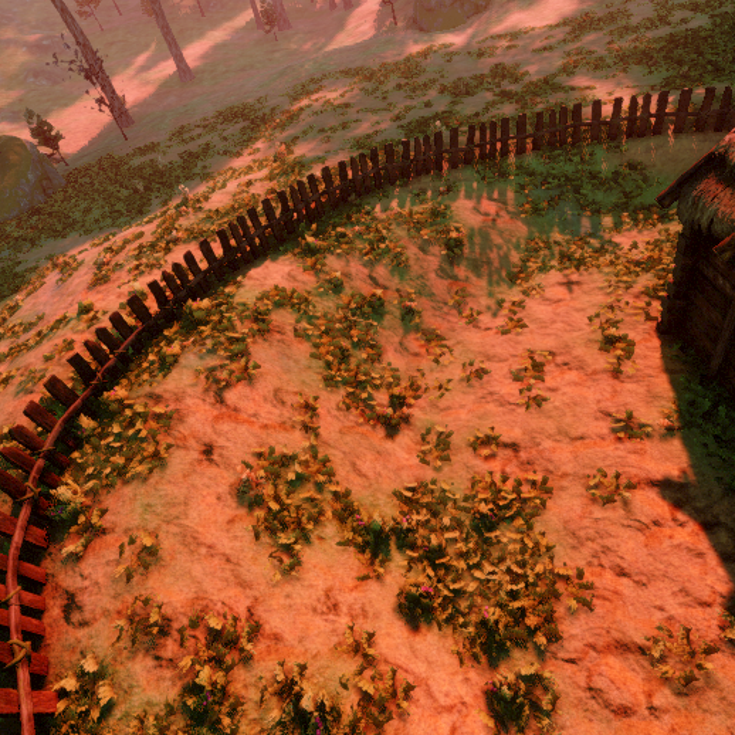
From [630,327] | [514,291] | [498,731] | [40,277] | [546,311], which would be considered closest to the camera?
[498,731]

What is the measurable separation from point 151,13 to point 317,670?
241 feet

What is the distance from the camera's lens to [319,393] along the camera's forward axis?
10.4 meters

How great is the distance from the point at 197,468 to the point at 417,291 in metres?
8.10

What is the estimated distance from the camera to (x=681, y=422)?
29.2ft

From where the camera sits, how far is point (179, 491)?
767cm

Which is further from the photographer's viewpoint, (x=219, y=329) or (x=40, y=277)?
(x=40, y=277)

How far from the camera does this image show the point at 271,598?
22.4ft

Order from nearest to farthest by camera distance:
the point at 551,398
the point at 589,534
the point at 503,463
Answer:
the point at 589,534 < the point at 503,463 < the point at 551,398

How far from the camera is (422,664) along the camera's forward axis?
6.73m

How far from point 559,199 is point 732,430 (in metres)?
9.89

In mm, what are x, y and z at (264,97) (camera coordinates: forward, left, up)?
(34037, 7374, 19369)

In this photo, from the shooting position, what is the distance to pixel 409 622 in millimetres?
7263

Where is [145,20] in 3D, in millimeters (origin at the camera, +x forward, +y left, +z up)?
(61358, 28383, 44232)

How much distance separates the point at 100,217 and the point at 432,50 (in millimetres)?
24289

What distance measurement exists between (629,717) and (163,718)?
20.2 feet

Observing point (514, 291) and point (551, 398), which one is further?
point (514, 291)

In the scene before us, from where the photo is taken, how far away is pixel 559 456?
908 centimetres

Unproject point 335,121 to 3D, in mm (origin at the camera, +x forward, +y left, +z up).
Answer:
(26106, 1743, 13605)

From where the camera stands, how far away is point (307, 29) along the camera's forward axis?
5246cm

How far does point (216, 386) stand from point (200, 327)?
1949 millimetres

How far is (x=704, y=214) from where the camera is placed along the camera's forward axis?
8.23 metres

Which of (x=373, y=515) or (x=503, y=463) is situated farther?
(x=503, y=463)
